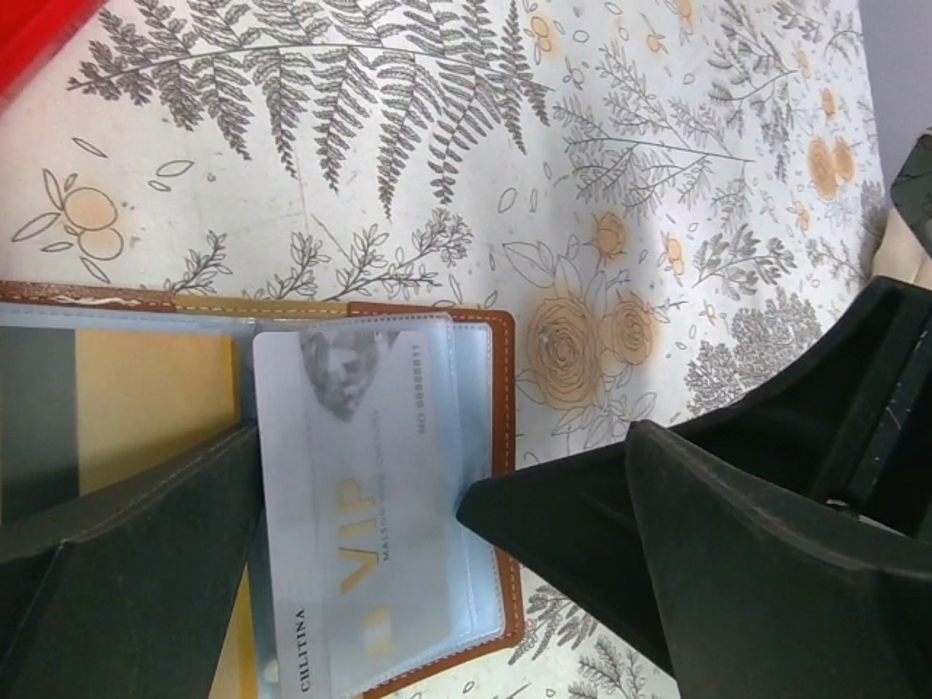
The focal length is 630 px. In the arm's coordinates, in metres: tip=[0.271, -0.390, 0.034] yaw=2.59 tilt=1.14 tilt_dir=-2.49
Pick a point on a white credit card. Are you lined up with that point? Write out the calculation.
White credit card: pixel (353, 455)
Where the gripper would land, going straight down: (399, 435)
Gap right in the picture ~ -0.014 m
Gap up in the picture ~ -0.005 m
Picture right, in the arm's axes = (cos(yaw), sin(yaw)) = (cos(2.59), sin(2.59)) = (-0.852, 0.524)
Picture up, in the arm's axes = (-sin(yaw), cos(yaw)) = (-0.524, -0.852)
Move = gap right * picture right + gap up * picture up = -0.014 * (-0.852, 0.524) + (-0.005) * (-0.524, -0.852) = (0.015, -0.003) m
Goal = tip + move = (0.271, -0.390) + (0.015, -0.003) = (0.286, -0.393) m
Distance to move = sqrt(0.015**2 + (-0.003)**2) = 0.015 m
Lined up (within 0.02 m)? 0.015 < 0.02, so yes
